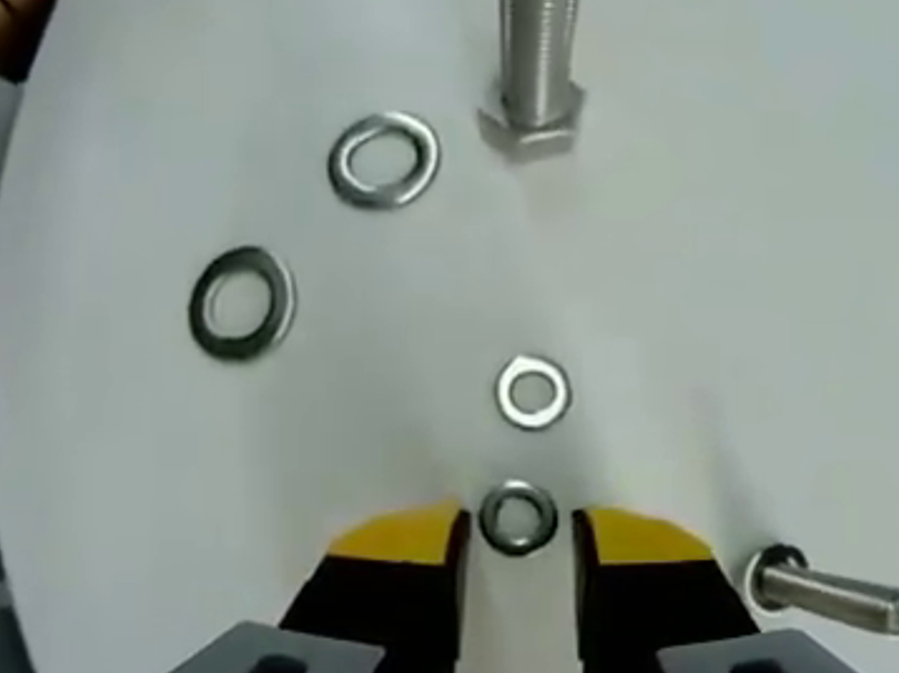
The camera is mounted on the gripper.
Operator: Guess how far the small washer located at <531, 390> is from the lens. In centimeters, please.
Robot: 13.5 centimeters
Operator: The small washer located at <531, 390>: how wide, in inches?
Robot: 0.8 inches
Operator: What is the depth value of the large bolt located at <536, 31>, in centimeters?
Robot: 12.0 centimeters
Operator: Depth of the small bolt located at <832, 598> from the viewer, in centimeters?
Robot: 7.8 centimeters
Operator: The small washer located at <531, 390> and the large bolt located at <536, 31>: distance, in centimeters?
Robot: 9.0 centimeters
